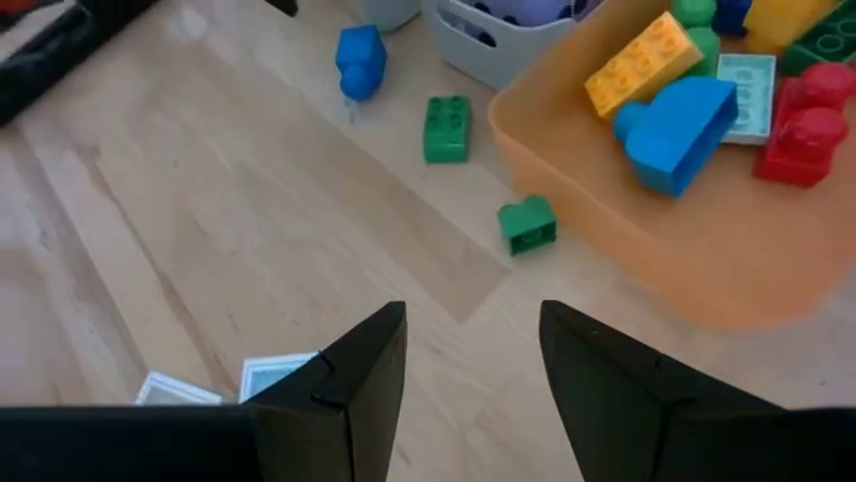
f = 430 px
Suppose something hits the dark green block at x=527, y=218 on the side next to the small blue block at x=732, y=24. Does the dark green block at x=527, y=218 move right or left in the image?
left
If the gripper swept sideways toward the small blue block at x=732, y=24, which of its sides, left or right, would the gripper reach first, as seen from the camera?
left
